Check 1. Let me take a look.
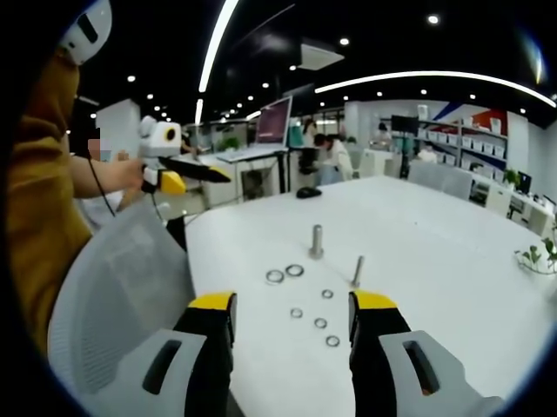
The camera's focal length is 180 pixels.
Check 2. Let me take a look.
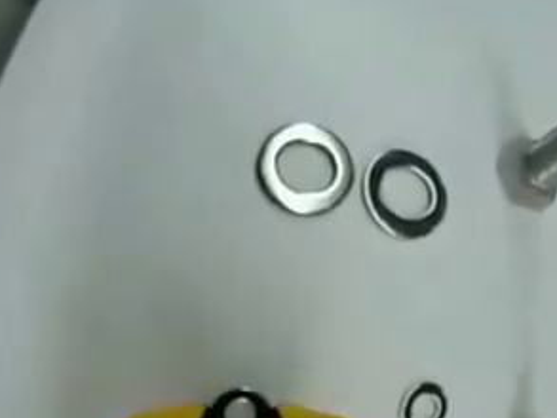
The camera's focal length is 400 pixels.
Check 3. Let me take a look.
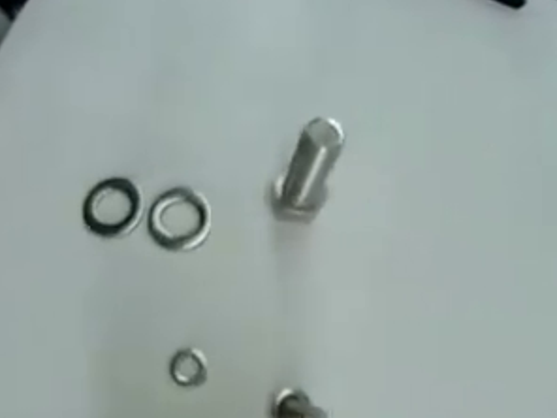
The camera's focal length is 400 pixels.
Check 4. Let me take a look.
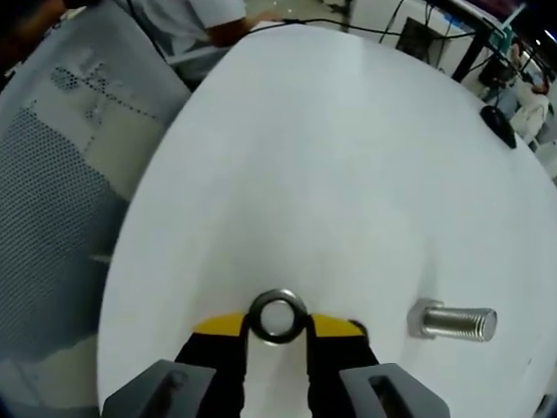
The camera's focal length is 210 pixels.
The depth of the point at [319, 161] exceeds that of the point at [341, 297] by 1.3 inches.
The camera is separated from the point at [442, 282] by 4.8 inches.
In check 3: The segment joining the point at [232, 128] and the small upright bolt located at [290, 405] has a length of 6.4 inches.
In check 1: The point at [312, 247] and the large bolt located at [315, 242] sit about 2.0 inches from each other.
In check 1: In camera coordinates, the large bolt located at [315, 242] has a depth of 13.7 inches.
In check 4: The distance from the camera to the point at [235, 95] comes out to 7.3 inches.
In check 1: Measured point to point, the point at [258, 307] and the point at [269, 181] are 89.0 inches apart.
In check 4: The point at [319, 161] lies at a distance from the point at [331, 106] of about 2.7 inches.
